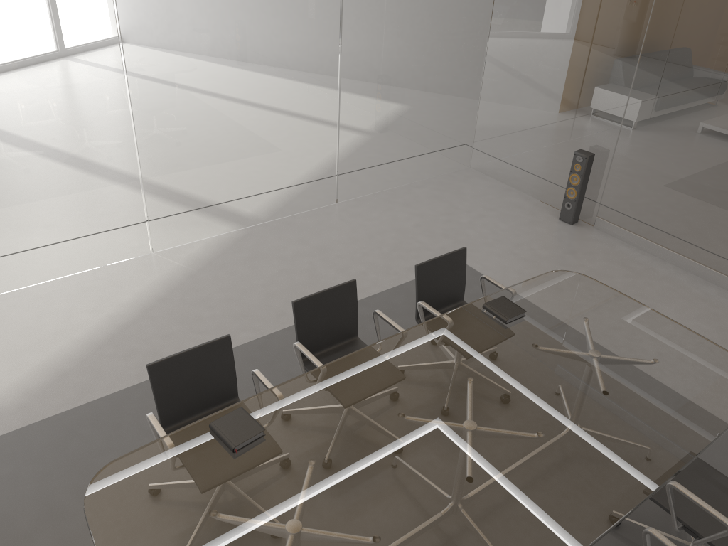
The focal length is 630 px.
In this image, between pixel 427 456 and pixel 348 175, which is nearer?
pixel 427 456

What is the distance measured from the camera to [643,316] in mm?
3548

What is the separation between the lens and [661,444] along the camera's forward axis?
272 centimetres

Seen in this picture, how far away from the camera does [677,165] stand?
17.3 ft

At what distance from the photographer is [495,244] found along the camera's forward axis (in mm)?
5720

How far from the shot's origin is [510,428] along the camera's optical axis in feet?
9.06

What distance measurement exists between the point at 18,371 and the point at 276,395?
6.91ft

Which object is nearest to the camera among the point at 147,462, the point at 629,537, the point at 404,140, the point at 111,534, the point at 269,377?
the point at 111,534

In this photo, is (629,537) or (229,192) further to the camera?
(229,192)

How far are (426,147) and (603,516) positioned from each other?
192 inches

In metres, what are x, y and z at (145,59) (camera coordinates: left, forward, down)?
(1.58, 4.56, -1.54)

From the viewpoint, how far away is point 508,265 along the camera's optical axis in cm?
540

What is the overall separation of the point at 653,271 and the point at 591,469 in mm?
3355

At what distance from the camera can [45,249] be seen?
4738mm

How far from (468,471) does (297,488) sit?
0.69 metres

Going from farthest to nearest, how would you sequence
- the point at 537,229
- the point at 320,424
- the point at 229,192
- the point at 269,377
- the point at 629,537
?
the point at 537,229 → the point at 229,192 → the point at 269,377 → the point at 629,537 → the point at 320,424

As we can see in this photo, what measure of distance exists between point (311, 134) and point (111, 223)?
6.23ft

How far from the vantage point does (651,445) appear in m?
2.71

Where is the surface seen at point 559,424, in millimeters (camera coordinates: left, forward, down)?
(-868, 2794, 673)

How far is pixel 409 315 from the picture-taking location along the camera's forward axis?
470 cm

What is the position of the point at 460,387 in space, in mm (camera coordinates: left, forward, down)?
(-454, 2970, 541)

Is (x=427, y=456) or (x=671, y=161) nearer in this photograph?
(x=427, y=456)

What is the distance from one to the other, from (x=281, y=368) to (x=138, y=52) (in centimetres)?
248
